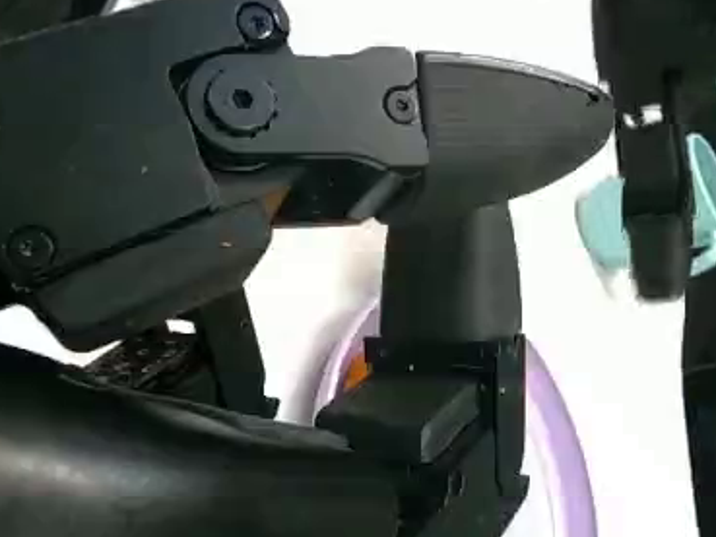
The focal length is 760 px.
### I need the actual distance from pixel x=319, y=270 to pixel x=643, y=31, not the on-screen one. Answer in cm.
~17 centimetres

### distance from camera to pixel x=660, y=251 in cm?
~21 centimetres

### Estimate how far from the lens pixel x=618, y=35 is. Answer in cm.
~21 centimetres

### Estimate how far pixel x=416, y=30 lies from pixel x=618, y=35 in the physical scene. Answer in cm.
~28 centimetres

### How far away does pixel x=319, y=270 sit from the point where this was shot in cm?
~33 centimetres

